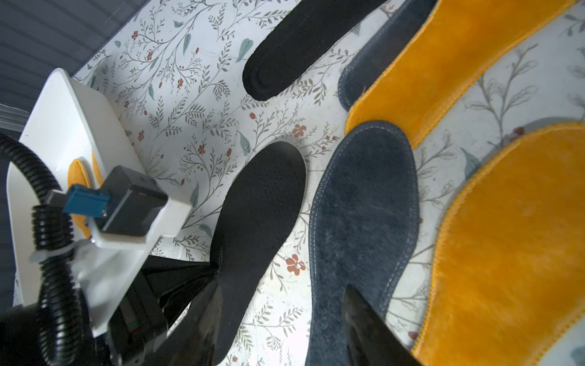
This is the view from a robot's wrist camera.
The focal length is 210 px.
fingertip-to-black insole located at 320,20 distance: 0.236 m
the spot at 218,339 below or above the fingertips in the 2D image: below
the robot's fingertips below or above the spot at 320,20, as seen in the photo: below
